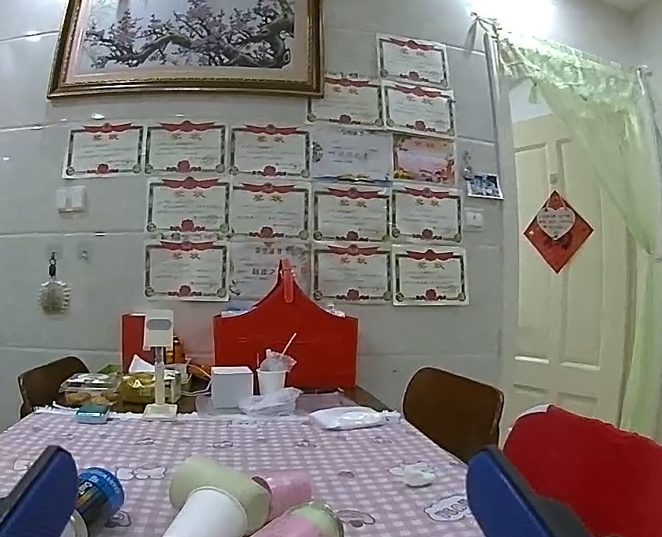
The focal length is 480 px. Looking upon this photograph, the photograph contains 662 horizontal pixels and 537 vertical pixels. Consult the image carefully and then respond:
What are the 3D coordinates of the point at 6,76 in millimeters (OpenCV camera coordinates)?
(-1172, -757, 1402)

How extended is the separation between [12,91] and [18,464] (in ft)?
4.722

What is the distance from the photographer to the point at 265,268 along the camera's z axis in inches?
60.90

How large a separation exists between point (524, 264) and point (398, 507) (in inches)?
86.66

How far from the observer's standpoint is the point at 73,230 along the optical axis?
143.2 centimetres

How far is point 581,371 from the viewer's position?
2.200 meters

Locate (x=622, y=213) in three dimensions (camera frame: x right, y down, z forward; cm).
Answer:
(130.0, -26.8, 185.5)

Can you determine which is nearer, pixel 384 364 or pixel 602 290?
pixel 384 364

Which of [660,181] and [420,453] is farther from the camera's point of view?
[660,181]

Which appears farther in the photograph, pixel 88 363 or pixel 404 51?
pixel 404 51

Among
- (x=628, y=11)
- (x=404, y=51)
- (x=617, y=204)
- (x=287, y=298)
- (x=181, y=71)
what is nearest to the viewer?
(x=287, y=298)

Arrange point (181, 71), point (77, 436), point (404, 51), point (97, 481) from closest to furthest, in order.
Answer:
point (97, 481) → point (77, 436) → point (181, 71) → point (404, 51)

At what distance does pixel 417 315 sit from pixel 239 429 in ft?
2.891

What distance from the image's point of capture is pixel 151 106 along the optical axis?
1504mm

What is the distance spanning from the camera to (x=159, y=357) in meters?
0.990

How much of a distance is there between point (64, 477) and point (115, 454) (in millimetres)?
720

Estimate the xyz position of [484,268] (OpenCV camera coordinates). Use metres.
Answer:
(0.562, -0.009, 1.700)

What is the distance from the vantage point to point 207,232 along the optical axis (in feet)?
4.980

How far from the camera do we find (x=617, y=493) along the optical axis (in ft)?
1.888

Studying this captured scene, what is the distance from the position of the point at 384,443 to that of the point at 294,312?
0.567 meters

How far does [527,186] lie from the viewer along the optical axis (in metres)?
2.505

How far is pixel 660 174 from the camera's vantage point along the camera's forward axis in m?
1.935

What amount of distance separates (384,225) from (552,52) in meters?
1.165
